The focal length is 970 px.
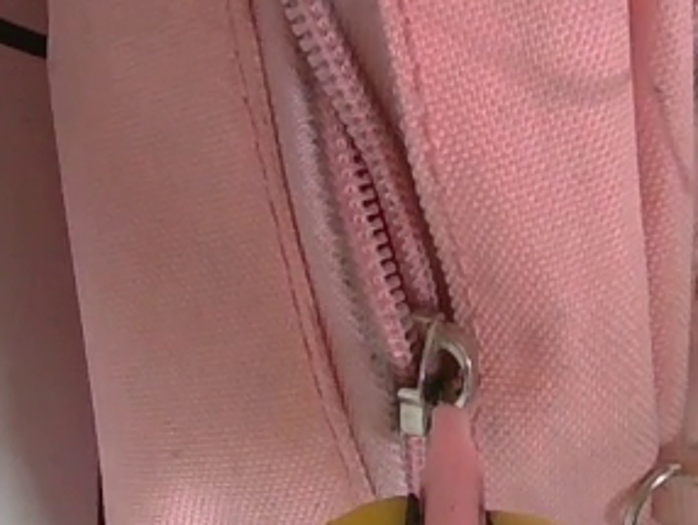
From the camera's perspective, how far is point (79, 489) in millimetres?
173

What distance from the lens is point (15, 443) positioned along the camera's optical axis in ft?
0.52

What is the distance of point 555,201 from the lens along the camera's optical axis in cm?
10.5

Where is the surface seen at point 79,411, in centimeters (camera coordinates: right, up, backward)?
(-4.6, -2.6, -17.3)

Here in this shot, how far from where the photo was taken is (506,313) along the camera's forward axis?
10.7 centimetres

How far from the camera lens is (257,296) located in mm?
119

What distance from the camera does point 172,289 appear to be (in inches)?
5.01

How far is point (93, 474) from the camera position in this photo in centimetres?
17.7

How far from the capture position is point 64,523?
0.17 meters

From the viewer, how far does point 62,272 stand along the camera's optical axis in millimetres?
168
